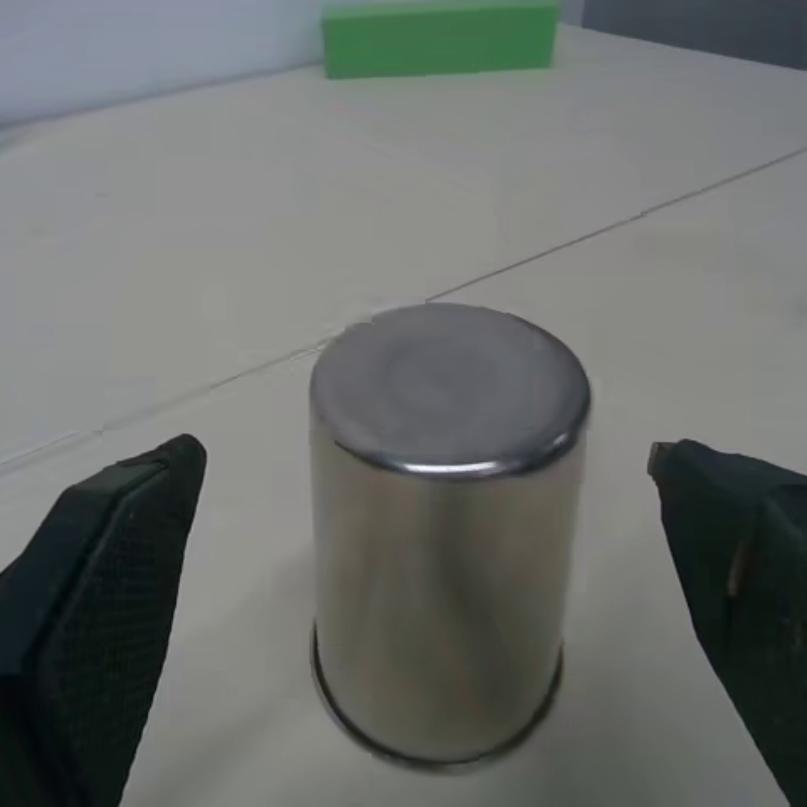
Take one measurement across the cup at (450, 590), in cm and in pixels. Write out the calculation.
True size ≈ 9.5 cm
Edge pixels: (450, 303), (450, 765)
Size in pixels = 765 - 303 = 462 px
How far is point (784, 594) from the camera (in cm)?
6.8
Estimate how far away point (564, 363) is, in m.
0.11
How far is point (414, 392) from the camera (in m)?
0.11
